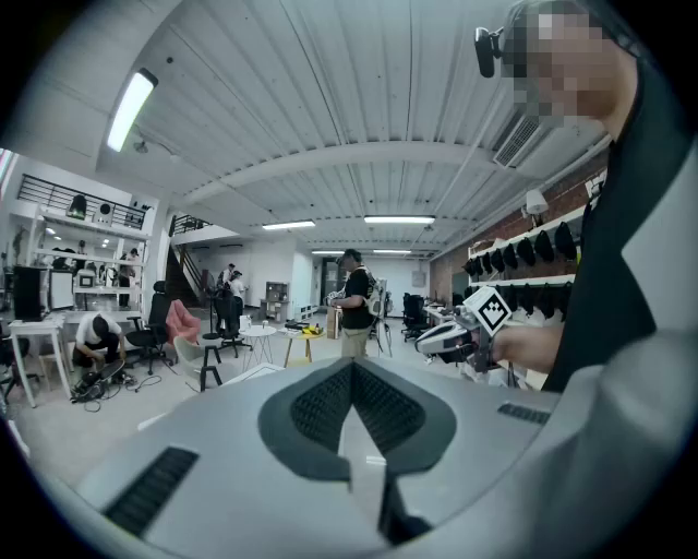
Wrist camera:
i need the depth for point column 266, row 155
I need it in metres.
Around 1.67m
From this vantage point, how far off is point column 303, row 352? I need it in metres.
Around 2.84m
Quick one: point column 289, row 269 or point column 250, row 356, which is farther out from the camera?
Point column 289, row 269
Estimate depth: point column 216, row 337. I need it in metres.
Around 2.76m
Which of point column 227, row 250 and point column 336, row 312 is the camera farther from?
Point column 227, row 250
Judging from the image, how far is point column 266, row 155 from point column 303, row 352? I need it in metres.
Around 3.17m
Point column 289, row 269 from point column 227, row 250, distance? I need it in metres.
Around 2.41m
